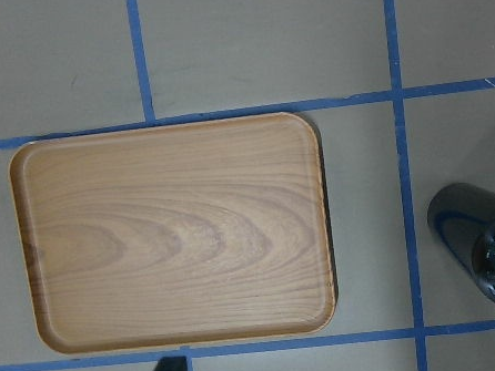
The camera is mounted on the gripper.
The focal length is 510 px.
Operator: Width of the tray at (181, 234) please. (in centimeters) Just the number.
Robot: 31.3
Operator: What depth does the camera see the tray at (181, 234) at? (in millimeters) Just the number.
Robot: 522
